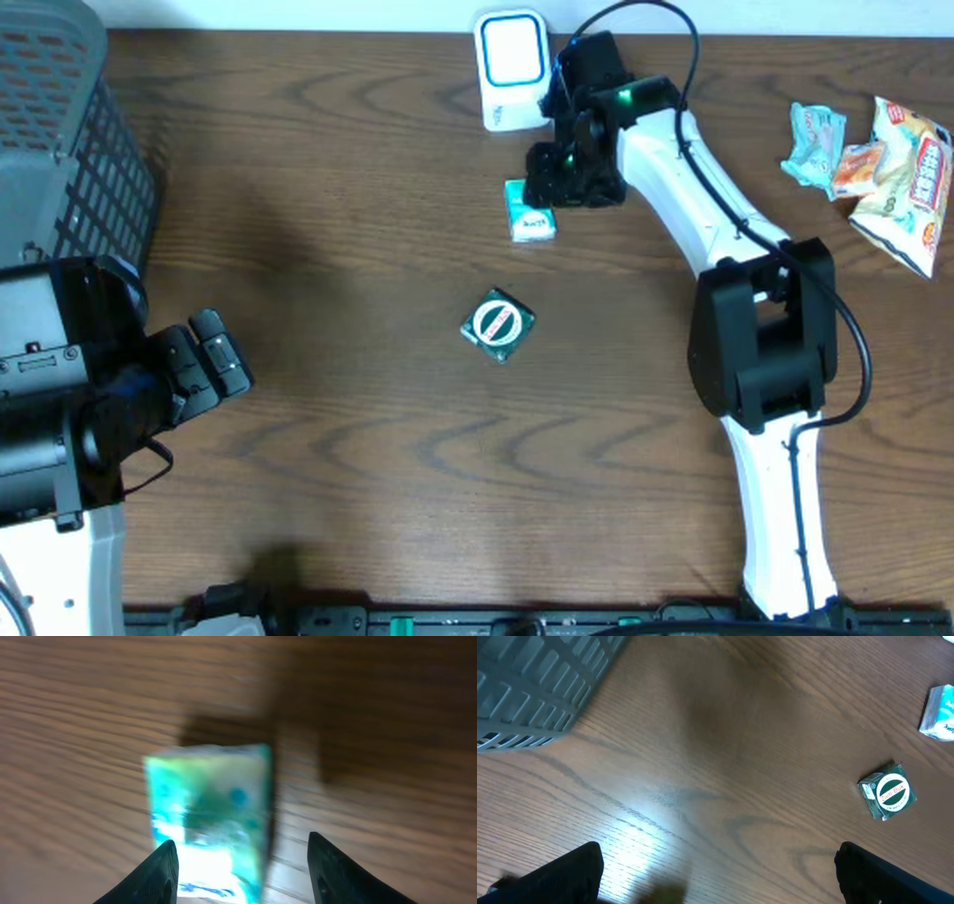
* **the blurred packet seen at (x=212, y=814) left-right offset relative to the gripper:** Left: 0.010 meters.
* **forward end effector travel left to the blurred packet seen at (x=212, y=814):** 0.012 meters.
